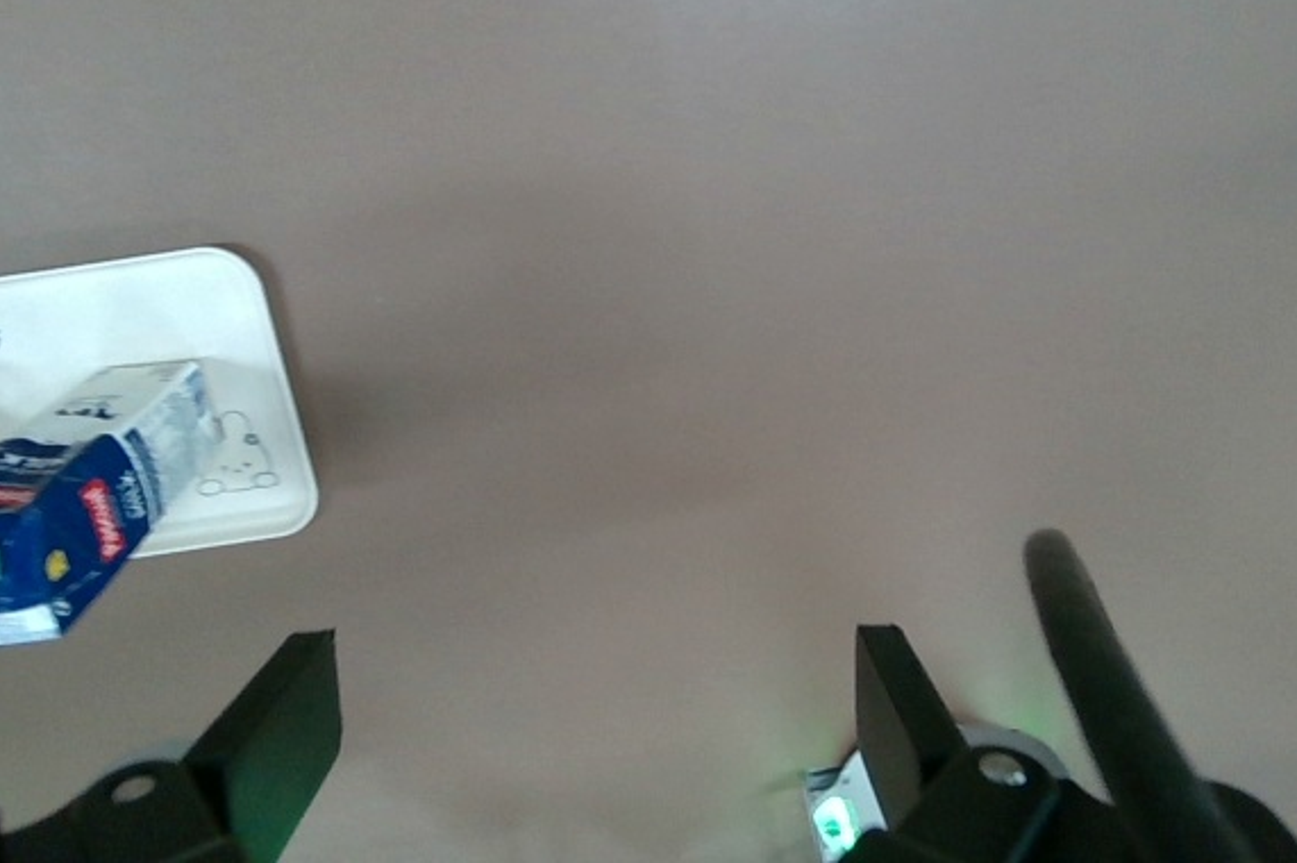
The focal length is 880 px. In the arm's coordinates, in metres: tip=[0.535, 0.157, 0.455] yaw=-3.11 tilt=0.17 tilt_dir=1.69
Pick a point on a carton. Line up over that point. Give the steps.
Carton: at (48, 509)
Spot straight below the gripper: (620, 221)
Error right in the picture ≈ -0.295 m
Error up in the picture ≈ -0.110 m
Picture right, in the arm's axes = (cos(yaw), sin(yaw)) = (cos(-3.11), sin(-3.11)) = (-1.000, -0.032)
Picture up, in the arm's axes = (-sin(yaw), cos(yaw)) = (0.032, -1.000)
Move = error right × picture right + error up × picture up = -0.295 × (-1.000, -0.032) + (-0.110) × (0.032, -1.000) = (0.291, 0.119) m
New position = tip + move = (0.535, 0.157) + (0.291, 0.119) = (0.826, 0.276) m
Length of the move = √(0.291² + 0.119²) = 0.314 m
Lined up before moving (within 0.02 m)? 0.314 ≥ 0.02, so no
